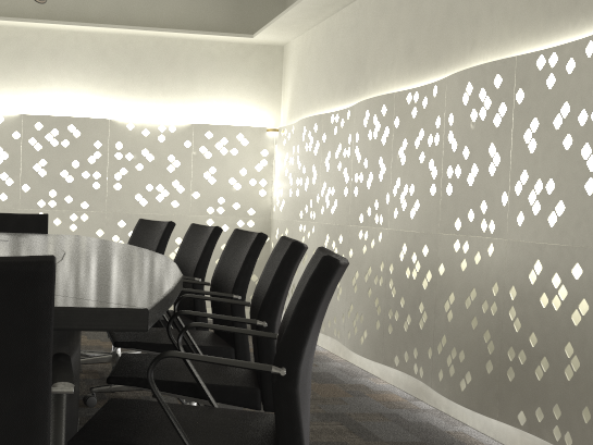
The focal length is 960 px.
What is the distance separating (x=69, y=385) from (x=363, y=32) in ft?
13.6

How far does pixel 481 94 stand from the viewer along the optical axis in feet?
12.9

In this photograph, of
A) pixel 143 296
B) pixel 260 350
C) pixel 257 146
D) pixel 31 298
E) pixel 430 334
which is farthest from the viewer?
pixel 257 146

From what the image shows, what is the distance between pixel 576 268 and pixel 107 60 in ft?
14.5

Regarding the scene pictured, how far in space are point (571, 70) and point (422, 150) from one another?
1097 mm

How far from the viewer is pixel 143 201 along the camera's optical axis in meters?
6.87

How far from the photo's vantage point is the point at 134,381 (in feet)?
8.05

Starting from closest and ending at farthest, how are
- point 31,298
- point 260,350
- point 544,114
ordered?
point 31,298, point 260,350, point 544,114

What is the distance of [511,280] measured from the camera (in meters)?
3.46

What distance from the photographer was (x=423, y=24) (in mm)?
4541

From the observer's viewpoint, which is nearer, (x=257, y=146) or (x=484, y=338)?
(x=484, y=338)

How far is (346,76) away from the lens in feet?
18.5

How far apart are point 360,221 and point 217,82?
2310 mm

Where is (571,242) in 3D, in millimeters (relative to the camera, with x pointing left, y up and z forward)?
(-847, -62, 3080)

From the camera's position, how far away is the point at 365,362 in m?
5.13

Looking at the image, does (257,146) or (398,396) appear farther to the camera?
(257,146)

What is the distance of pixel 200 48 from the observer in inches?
274

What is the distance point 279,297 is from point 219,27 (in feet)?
15.8

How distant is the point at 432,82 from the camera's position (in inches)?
174

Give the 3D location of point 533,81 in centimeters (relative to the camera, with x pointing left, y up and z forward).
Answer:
(-81, 48, 341)

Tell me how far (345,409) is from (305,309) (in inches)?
94.3

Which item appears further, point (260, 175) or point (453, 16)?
point (260, 175)

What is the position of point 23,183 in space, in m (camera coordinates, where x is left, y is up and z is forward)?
(1.88, 0.27, 6.51)
